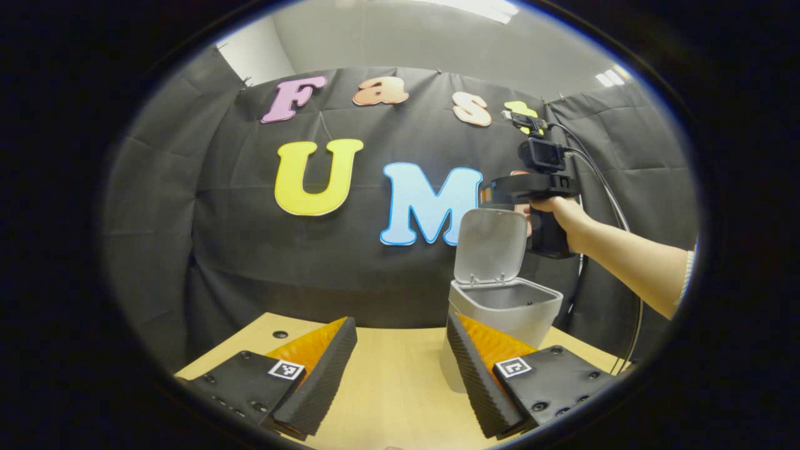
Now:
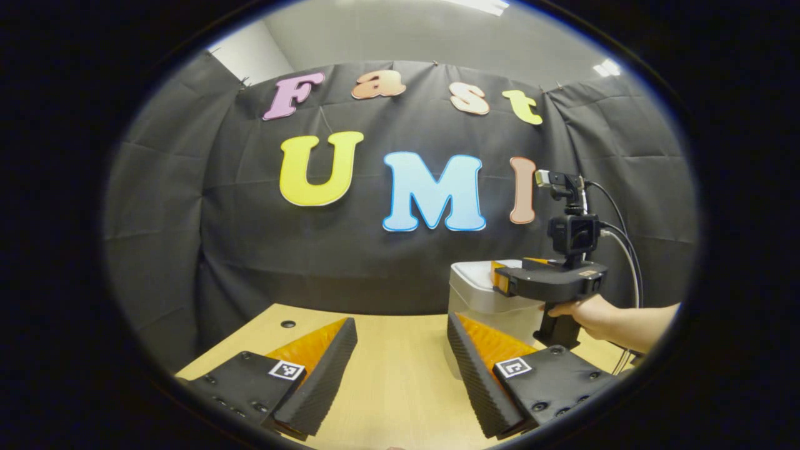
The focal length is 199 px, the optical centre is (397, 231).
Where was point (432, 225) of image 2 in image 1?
[431, 239]
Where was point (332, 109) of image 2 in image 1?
[332, 115]
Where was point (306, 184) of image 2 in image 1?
[302, 192]
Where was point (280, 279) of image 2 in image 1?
[273, 289]
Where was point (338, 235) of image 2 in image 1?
[334, 247]
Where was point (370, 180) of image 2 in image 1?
[369, 191]
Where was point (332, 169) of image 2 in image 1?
[330, 178]
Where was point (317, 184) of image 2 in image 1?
[313, 192]
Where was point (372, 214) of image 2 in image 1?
[370, 226]
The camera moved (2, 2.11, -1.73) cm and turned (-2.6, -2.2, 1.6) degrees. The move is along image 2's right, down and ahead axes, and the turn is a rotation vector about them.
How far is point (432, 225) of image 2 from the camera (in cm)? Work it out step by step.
In image 1: (431, 239)
Lens distortion: small
With the camera's turn undone = (431, 239) rotated by (2.6, 2.2, -1.6) degrees = (439, 229)
Parallax in x = 439 - 432 = 7 px, too small to triangulate
Depth ≈ 73.0 cm
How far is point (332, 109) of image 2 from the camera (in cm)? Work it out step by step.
In image 1: (332, 115)
Lens distortion: too large to triangulate
Depth ≈ 71.0 cm
